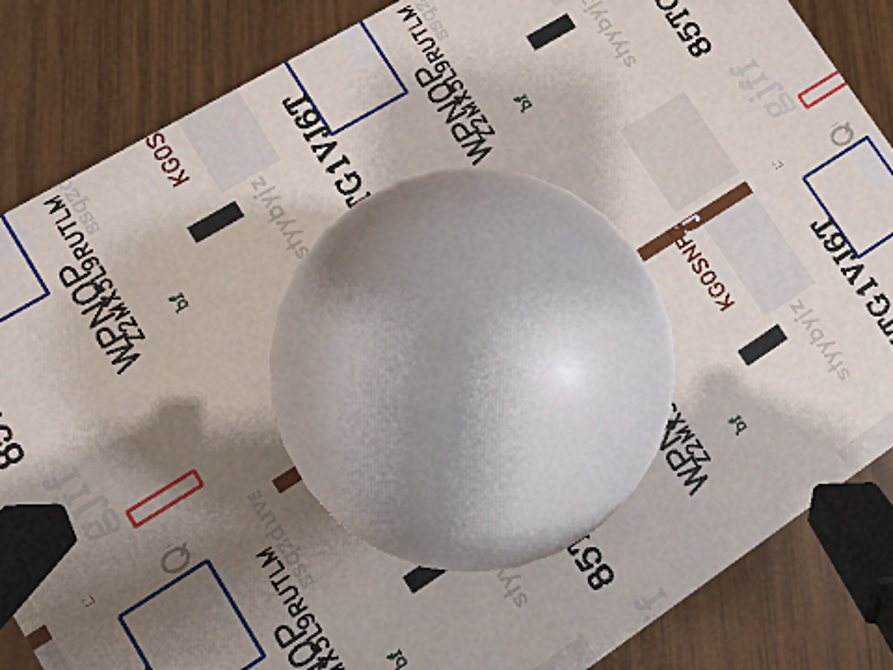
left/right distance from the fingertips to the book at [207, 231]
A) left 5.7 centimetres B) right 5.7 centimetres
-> A
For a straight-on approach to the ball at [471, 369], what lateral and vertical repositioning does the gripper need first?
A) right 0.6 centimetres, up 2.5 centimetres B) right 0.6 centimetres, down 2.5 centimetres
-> A
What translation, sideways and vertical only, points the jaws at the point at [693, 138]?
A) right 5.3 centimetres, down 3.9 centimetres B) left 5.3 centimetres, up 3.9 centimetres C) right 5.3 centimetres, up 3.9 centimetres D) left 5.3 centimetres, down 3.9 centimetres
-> C
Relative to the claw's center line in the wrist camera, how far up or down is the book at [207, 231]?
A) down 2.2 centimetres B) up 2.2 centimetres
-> B
